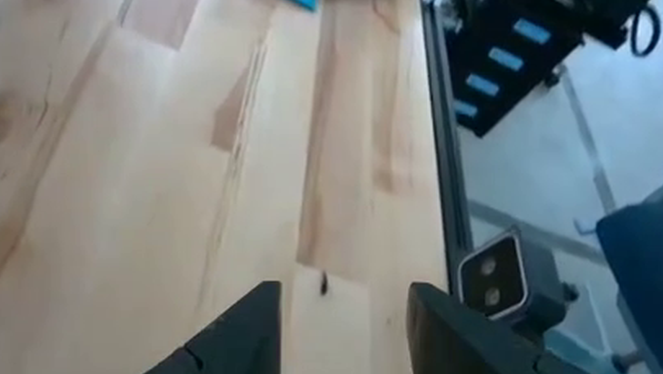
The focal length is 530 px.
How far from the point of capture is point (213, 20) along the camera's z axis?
0.349 metres

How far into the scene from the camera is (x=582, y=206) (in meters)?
2.039

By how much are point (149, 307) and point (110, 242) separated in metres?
0.035

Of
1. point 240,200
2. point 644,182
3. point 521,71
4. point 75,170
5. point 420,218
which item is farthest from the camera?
point 644,182

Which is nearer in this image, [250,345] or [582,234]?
[250,345]

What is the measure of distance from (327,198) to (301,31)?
0.147 metres

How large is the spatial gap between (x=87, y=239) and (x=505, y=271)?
19.6 centimetres

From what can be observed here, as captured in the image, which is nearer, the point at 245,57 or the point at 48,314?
the point at 48,314

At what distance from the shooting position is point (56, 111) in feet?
0.835

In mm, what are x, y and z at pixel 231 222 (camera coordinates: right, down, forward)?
(-50, 18, 262)

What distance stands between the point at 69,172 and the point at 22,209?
0.093 ft

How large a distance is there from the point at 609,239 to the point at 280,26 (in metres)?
0.945

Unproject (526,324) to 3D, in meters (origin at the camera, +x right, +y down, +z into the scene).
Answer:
(0.091, 0.064, 0.247)

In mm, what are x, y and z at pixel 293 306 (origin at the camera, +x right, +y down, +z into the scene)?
(-19, 57, 250)

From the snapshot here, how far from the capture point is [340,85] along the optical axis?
14.59 inches

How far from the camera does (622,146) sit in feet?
8.204

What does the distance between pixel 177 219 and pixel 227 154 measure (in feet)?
0.177

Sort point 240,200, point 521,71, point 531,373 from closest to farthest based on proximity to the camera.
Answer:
point 531,373
point 240,200
point 521,71

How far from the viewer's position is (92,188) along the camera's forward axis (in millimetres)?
239

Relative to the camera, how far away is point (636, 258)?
1030 millimetres

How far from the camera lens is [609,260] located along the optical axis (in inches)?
42.20

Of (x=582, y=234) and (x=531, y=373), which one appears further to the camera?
(x=582, y=234)

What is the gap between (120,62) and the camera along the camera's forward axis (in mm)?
292
